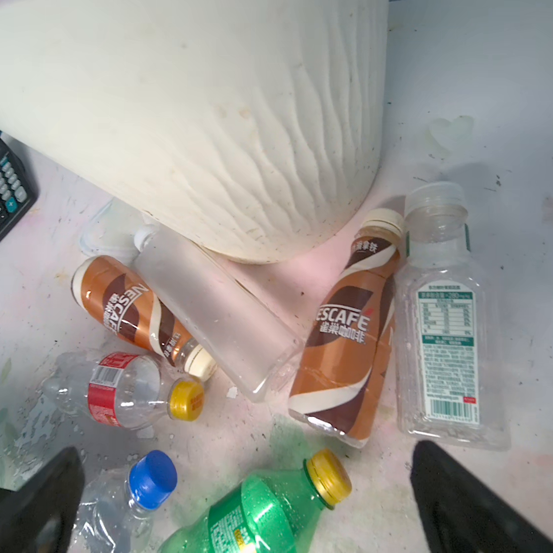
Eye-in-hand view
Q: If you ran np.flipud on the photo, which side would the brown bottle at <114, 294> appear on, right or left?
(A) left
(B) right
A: A
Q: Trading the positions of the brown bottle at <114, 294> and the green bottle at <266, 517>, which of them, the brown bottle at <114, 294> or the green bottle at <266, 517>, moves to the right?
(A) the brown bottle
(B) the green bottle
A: A
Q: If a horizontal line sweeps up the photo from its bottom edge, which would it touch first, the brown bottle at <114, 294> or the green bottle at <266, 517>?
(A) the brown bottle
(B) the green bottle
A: B
